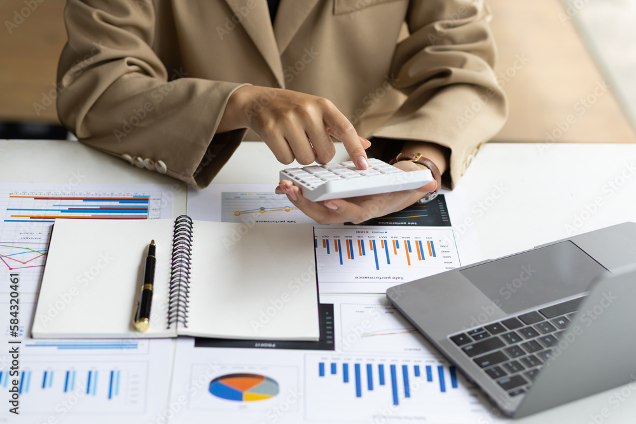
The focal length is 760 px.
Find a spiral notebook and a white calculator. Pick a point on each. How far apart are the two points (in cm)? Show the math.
Spiral notebook: at (184, 279), depth ≈ 77.4 cm
White calculator: at (353, 180), depth ≈ 75.7 cm
Difference across the image ≈ 19.8 cm
Depth difference = 77.4 − 75.7 = 1.7 cm
Total distance = √(difference across the image² + depth difference²) = √(19.8² + 1.7²) = 19.9 cm
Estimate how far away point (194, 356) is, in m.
0.73
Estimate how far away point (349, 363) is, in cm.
73.1
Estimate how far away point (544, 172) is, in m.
0.98
